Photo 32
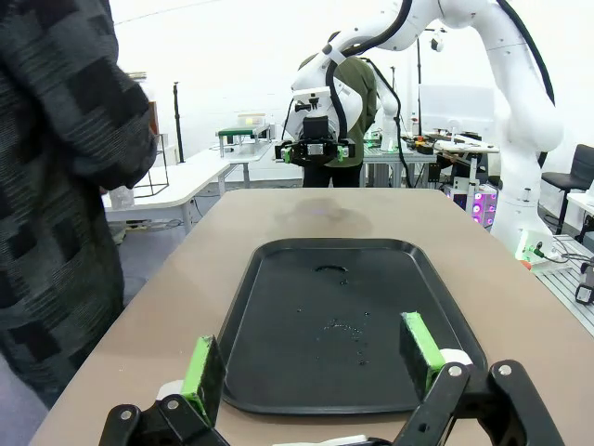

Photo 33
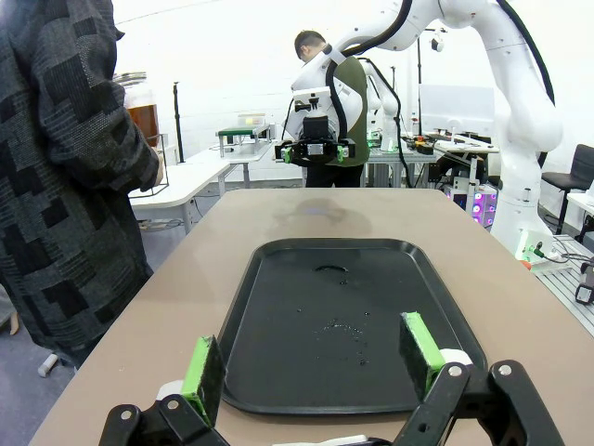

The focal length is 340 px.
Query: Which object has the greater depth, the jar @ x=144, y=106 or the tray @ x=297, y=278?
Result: the jar
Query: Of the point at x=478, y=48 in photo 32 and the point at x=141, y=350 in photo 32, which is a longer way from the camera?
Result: the point at x=478, y=48 in photo 32
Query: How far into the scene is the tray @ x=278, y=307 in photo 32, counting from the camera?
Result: 1.3 ft
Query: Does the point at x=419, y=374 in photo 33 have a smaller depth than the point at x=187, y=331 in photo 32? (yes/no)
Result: yes
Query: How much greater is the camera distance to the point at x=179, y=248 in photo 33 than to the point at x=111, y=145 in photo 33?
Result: 0.6 ft
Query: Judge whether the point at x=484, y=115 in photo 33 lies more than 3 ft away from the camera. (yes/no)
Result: yes
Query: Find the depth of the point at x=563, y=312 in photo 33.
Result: 1.1 ft
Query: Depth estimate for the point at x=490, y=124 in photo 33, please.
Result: 6.6 ft
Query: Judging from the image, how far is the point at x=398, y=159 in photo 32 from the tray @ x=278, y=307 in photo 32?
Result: 6.6 ft
